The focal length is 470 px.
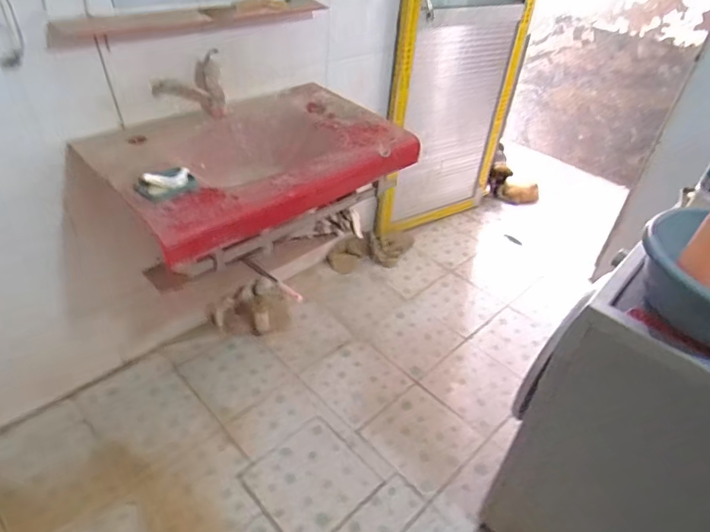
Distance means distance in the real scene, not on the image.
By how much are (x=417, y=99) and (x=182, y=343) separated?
1453 mm

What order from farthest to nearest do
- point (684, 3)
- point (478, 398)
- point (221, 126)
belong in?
point (684, 3), point (478, 398), point (221, 126)

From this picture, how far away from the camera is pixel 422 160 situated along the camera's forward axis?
2270 mm

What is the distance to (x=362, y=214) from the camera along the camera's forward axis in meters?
2.133

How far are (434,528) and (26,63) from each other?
1.501 meters

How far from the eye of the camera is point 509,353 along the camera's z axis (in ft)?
5.973

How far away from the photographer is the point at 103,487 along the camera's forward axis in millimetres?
1294

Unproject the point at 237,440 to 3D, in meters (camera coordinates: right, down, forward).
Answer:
(-0.358, 0.530, 1.436)

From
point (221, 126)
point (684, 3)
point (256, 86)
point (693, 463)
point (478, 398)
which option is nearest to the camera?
point (693, 463)

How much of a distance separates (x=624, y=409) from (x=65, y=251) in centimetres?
138.6

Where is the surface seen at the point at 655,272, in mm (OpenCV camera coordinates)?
(492, 10, 773)

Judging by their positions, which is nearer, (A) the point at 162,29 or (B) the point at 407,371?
(A) the point at 162,29

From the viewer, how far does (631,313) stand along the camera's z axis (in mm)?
782

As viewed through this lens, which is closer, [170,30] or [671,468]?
[671,468]

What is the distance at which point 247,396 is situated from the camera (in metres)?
1.551

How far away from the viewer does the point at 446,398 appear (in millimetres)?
1627

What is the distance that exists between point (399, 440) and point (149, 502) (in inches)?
28.91

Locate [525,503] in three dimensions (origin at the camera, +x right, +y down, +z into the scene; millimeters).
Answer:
(415, 578, 1152)

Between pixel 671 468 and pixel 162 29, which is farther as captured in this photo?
pixel 162 29

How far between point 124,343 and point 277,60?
1025 mm

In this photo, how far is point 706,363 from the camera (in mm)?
691

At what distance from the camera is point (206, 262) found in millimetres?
1134

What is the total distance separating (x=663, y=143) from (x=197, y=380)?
186.6 cm
